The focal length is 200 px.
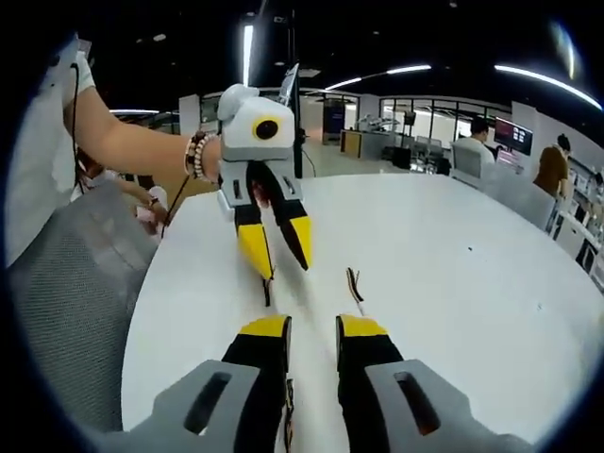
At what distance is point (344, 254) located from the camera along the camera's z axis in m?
0.31

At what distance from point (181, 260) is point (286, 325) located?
0.27m

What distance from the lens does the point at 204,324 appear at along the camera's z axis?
189 millimetres

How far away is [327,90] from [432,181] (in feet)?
19.51

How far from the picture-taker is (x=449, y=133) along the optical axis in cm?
427.0

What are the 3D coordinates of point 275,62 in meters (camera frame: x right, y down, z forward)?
(-0.817, -3.949, 3.441)

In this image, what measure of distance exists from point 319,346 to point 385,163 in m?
5.03

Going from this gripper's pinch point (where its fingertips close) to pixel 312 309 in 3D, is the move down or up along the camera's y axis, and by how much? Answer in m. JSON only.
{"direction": "down", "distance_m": 0.036}

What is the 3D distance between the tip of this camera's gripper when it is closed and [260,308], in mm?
119

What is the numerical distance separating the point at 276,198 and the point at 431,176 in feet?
3.01

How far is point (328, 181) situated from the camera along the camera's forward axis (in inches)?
24.96

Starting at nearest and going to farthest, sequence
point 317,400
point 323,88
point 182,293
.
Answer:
point 317,400, point 182,293, point 323,88

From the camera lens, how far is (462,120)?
384.1cm

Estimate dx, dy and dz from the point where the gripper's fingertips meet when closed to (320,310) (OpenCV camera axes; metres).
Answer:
(0.001, 0.038, 0.088)

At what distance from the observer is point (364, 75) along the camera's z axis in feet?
13.65

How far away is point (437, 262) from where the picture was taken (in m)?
0.28

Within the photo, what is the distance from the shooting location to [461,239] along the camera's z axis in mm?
340

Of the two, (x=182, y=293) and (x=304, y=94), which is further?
(x=304, y=94)

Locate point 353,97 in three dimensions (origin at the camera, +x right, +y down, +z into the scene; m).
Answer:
(1.382, -4.181, 5.217)

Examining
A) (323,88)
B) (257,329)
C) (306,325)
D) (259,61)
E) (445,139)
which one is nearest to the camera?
(257,329)

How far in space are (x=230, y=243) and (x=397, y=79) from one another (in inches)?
245.97

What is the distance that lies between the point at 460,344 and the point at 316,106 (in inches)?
252.96

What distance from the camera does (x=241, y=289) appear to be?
241mm

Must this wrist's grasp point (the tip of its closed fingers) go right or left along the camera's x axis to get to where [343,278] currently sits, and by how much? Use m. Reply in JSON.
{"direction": "right", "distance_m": 0.035}

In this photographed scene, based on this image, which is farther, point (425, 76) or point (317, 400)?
point (425, 76)

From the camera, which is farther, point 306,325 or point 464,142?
point 464,142

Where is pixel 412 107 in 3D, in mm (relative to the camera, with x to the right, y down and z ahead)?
(3188, -3795, 4718)
